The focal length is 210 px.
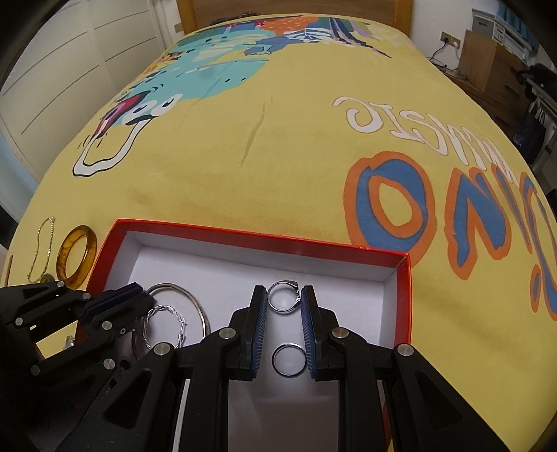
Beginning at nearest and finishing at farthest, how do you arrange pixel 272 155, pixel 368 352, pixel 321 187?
pixel 368 352 < pixel 321 187 < pixel 272 155

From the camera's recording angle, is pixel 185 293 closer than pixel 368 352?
No

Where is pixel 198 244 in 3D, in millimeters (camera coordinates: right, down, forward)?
(-53, 5, 126)

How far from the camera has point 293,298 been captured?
12.2cm

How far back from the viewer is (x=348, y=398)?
4.7 centimetres

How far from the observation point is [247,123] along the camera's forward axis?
0.213 metres

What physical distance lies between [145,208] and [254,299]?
14.2 cm

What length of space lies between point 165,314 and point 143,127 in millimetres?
292

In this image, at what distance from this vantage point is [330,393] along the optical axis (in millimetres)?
96

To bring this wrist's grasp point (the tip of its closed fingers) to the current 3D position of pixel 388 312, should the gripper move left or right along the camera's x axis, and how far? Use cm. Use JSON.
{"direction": "right", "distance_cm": 5.7}

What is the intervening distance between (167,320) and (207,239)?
65 mm

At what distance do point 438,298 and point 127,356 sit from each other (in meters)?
0.222

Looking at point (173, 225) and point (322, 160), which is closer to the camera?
point (173, 225)

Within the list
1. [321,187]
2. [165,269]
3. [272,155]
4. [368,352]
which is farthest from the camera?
[272,155]

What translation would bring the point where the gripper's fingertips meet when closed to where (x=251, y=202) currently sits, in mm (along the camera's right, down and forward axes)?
(-25, -62, 27)

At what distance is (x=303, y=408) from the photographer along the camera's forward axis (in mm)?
93

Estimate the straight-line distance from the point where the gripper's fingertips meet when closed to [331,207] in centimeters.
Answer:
7.0

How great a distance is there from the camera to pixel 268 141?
192 millimetres

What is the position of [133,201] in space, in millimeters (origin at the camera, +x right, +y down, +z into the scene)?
(-151, -36, 175)

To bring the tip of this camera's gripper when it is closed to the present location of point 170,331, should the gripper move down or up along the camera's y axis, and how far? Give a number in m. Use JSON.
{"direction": "down", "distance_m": 0.026}

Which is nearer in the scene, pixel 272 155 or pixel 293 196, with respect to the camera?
pixel 293 196

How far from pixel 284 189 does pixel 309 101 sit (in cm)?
16.0

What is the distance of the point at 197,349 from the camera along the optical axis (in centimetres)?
6.6

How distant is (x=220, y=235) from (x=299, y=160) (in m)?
0.102

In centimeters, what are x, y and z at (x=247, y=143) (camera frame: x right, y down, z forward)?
(-3.5, -9.2, 19.3)

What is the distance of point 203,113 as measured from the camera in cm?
24.1

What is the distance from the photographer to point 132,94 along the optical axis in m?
0.406
